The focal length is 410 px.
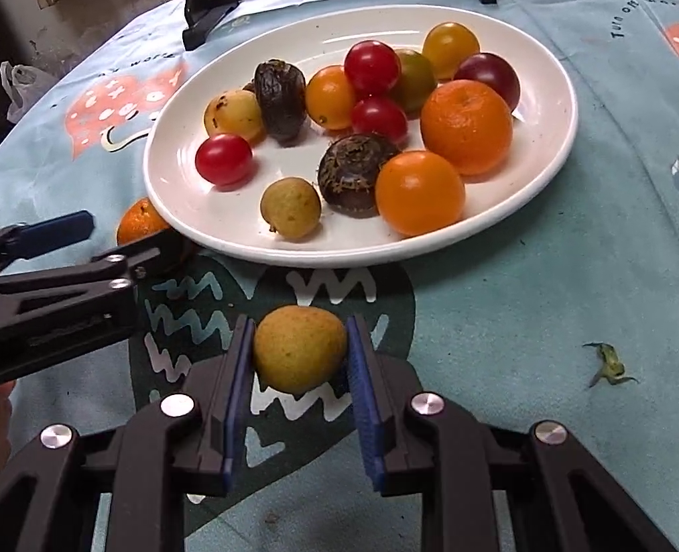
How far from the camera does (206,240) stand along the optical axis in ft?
0.526

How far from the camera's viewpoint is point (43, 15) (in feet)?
3.180

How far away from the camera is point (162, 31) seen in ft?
1.579

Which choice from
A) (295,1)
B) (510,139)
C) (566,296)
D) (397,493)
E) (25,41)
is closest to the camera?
(397,493)

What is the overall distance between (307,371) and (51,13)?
161.2cm

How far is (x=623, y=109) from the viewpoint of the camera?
7.53 inches

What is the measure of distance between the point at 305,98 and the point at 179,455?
201mm

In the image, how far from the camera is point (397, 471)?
0.072 metres

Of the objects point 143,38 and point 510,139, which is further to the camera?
point 143,38

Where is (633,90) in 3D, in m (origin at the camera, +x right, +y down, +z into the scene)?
(0.195, -0.110, 0.197)

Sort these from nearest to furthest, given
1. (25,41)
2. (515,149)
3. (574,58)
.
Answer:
(515,149), (574,58), (25,41)

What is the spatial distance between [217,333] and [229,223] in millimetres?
56

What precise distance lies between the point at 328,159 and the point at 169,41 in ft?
1.372

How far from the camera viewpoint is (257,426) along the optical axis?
0.154 m

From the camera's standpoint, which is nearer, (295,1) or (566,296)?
(566,296)

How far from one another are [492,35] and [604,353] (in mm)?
220

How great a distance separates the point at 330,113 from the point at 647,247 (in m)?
0.178

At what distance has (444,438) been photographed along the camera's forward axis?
7.4cm

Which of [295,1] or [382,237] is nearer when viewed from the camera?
[382,237]

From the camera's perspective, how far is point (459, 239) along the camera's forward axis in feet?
0.467

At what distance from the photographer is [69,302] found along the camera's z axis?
0.111 m

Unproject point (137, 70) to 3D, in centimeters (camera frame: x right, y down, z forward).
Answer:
(-23.0, -23.0, 38.6)

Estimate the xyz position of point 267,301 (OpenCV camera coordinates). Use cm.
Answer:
(-3.3, 1.2, 18.8)
